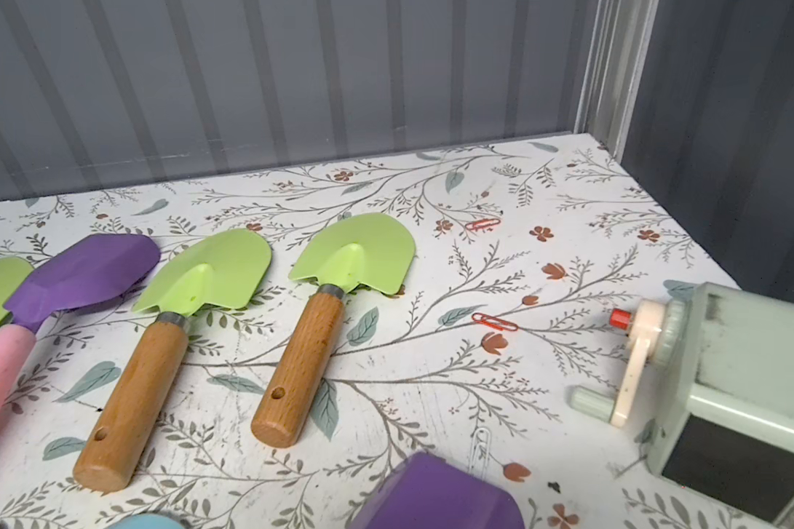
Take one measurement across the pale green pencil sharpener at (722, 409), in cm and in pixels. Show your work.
True span ≈ 8.5 cm
Edge pixels: (688, 488), (771, 298)
Span in pixels = √((771 − 688)² + (488 − 298)²) = 207 px
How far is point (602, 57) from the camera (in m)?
0.444
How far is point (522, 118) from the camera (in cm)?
46.9
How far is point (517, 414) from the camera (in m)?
0.244
